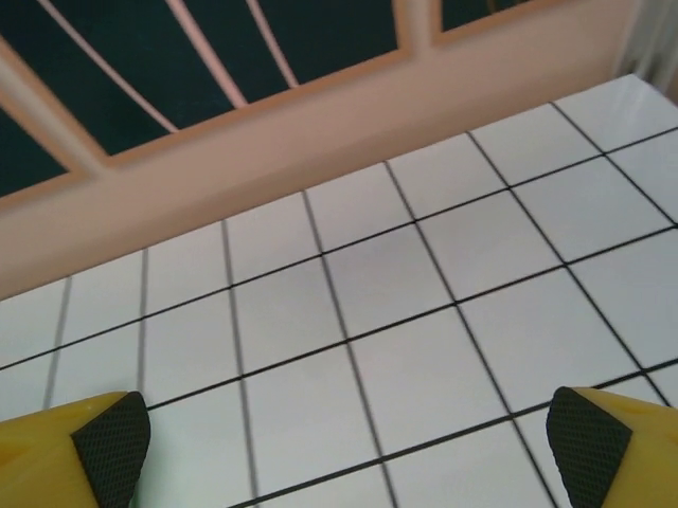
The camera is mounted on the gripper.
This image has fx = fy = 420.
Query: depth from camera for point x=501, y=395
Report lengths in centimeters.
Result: About 31.4 cm
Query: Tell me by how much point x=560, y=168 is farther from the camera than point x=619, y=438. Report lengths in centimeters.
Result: About 35.0 cm
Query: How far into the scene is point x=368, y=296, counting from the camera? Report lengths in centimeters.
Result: About 38.8 cm
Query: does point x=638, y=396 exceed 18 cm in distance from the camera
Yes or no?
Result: Yes
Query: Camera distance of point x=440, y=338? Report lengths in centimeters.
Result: About 35.0 cm
